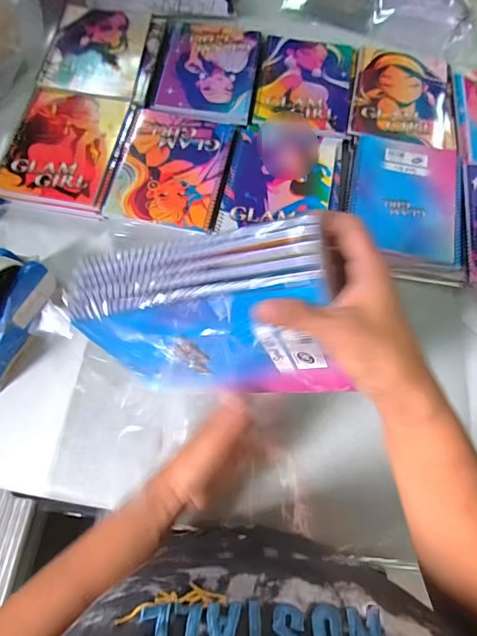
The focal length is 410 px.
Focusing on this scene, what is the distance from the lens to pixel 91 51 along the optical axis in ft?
2.23

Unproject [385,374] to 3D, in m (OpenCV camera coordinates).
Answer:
(0.087, 0.034, 0.245)

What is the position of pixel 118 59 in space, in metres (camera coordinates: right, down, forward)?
(-0.198, -0.426, 0.679)

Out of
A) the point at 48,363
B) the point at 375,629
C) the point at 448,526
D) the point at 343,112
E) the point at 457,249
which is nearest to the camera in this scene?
the point at 375,629

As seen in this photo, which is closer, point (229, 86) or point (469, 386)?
point (469, 386)

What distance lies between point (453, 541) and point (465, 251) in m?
0.42

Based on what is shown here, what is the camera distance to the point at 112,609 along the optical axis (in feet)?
0.79

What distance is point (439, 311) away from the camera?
56.2cm

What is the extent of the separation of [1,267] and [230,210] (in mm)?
293

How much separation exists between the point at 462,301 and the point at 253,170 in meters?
0.34

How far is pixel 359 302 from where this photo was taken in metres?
0.25

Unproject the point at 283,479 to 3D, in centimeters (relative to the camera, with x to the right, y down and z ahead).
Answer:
(5.3, 18.9, 48.0)

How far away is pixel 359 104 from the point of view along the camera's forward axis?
2.158 ft

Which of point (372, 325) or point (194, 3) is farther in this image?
point (194, 3)

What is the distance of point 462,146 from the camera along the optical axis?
0.64 metres

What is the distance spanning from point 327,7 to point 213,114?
1.221 ft

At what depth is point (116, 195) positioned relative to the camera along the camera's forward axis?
22.82 inches

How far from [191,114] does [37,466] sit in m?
0.54

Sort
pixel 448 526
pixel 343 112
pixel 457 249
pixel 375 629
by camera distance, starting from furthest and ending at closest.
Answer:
pixel 343 112 → pixel 457 249 → pixel 448 526 → pixel 375 629

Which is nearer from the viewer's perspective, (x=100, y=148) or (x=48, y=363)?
(x=48, y=363)

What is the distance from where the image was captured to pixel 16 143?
0.60 m

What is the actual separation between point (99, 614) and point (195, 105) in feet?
2.13

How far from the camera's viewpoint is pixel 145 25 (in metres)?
0.71
